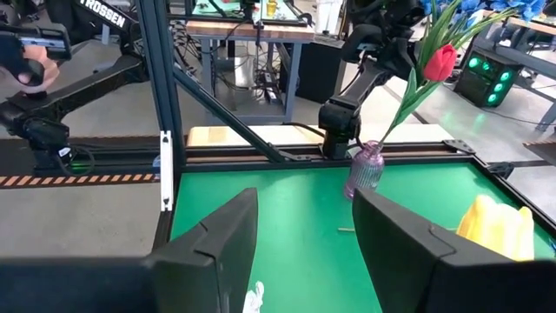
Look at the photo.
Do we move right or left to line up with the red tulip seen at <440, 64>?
Right.
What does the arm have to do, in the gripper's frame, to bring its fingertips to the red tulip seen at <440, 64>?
Right by 0.226 m / up by 0.036 m / forward by 0.328 m.
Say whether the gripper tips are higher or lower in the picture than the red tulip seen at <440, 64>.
Lower.
